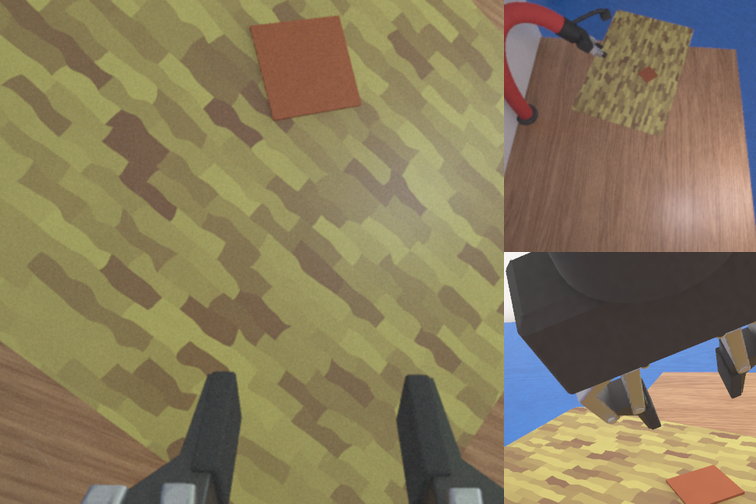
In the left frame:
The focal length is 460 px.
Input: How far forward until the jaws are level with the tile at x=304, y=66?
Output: 26.0 centimeters
